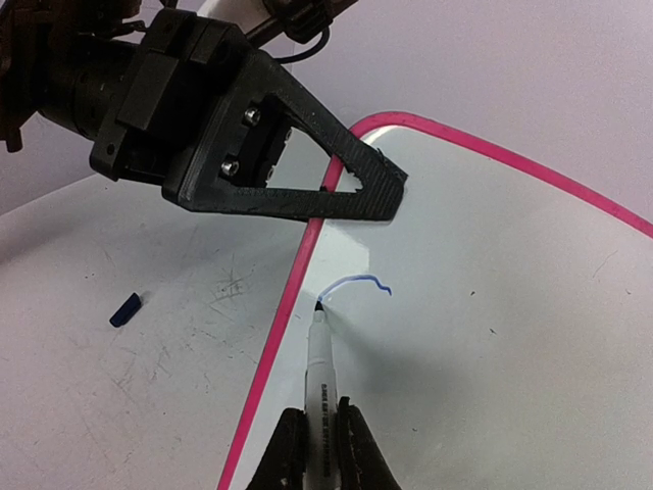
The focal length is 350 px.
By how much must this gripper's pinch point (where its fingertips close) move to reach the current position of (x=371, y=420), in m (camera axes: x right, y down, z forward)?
(0.021, 0.025, 0.045)

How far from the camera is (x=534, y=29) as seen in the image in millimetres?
376

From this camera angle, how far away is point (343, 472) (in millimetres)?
63

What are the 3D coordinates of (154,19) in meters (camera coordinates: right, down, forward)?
(-0.058, -0.080, 0.097)

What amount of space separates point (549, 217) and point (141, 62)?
16.4 centimetres

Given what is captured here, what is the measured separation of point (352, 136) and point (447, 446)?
13.8 cm

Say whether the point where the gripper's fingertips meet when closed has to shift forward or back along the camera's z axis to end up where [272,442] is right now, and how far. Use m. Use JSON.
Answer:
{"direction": "back", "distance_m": 0.021}

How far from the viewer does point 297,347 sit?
0.14m

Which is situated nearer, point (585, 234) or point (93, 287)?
point (585, 234)

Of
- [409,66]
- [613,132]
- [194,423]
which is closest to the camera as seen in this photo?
[194,423]

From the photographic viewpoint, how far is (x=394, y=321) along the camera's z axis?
137mm

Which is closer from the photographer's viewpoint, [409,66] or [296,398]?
[296,398]

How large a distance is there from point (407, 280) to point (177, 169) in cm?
9.8

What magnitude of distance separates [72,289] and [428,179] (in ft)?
1.28

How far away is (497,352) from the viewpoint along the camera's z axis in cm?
12.8

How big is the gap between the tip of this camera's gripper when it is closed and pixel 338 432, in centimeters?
1.4

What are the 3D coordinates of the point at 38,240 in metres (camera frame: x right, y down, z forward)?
(-0.383, -0.007, 0.376)

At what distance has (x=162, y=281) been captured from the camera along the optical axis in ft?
1.22

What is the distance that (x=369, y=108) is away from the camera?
0.65m

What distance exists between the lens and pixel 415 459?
135 mm

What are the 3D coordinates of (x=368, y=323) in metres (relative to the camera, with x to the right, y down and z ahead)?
(0.020, 0.031, 0.139)

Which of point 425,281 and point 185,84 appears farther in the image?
point 425,281

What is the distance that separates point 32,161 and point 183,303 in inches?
14.39

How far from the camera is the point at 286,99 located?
123 millimetres

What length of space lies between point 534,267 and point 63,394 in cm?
36.6

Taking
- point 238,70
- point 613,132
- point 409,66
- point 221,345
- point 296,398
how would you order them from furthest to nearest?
point 409,66, point 613,132, point 221,345, point 296,398, point 238,70

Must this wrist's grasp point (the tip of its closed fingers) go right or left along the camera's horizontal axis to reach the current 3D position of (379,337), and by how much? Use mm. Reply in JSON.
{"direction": "right", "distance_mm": 22}
